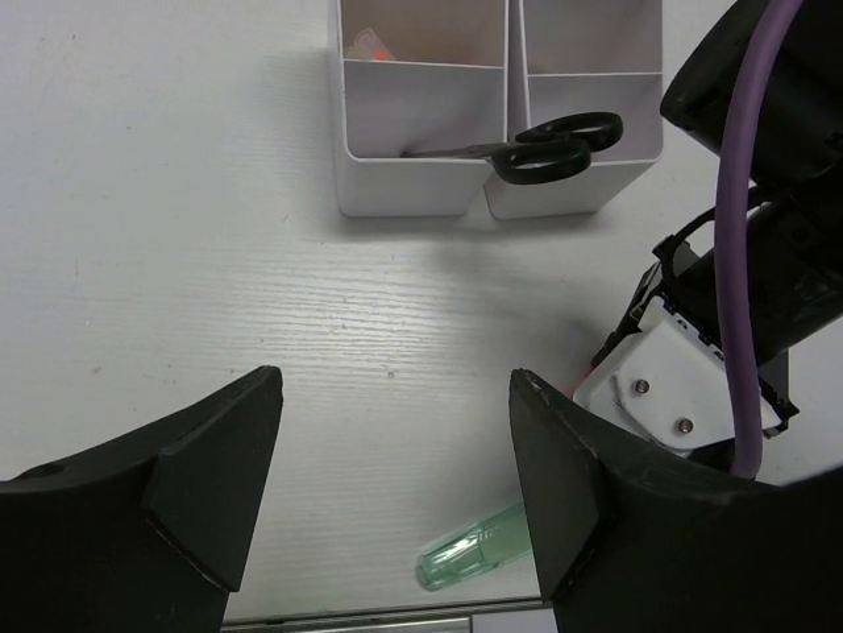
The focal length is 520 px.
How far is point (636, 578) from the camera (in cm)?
6.5
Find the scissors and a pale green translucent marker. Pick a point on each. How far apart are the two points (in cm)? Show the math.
Scissors: at (555, 150), depth ≈ 24.6 cm
Pale green translucent marker: at (495, 541), depth ≈ 30.1 cm
Difference across the image ≈ 21.1 cm
Depth difference = 30.1 − 24.6 = 5.5 cm
Total distance = √(difference across the image² + depth difference²) = √(21.1² + 5.5²) = 21.8 cm
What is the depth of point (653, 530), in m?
0.060
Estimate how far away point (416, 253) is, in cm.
35.2
